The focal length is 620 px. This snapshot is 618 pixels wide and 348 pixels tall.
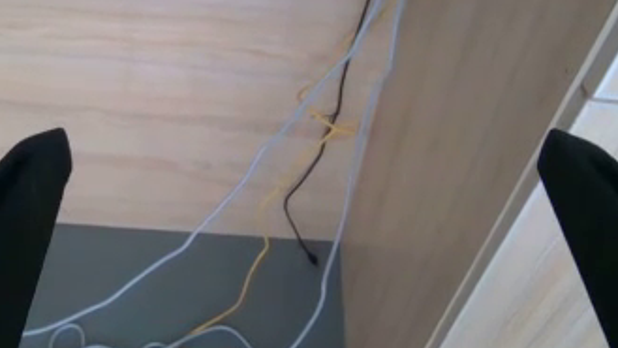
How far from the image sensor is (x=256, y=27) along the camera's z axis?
0.927 metres

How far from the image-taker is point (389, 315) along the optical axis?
85.8cm

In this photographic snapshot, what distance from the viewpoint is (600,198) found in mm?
106

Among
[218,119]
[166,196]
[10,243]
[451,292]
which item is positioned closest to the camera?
[10,243]

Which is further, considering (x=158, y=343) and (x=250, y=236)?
(x=250, y=236)

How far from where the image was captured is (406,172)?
2.692ft

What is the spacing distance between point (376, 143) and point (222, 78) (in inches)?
10.39

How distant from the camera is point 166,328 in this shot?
1.116 m

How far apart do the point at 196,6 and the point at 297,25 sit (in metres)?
0.149

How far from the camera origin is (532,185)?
1.626 feet

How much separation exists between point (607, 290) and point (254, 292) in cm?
110.6

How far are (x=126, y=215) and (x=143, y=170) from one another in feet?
0.453

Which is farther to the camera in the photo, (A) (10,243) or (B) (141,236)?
(B) (141,236)

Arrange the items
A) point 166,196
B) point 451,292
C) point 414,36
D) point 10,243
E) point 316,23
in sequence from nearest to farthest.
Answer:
1. point 10,243
2. point 451,292
3. point 414,36
4. point 316,23
5. point 166,196

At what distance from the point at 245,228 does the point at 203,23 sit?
470 mm

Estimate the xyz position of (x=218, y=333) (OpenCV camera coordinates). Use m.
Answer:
(-0.162, 0.288, 1.121)

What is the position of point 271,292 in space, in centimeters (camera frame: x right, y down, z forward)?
(-7.2, 22.5, 118.4)

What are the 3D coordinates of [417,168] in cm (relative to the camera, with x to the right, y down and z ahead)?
(13.1, -0.5, 77.5)

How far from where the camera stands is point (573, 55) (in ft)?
1.452

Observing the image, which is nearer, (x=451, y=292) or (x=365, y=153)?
(x=451, y=292)

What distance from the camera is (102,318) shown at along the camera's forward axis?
111.2 centimetres

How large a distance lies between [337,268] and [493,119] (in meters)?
0.702

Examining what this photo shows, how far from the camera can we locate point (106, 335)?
109.3 centimetres
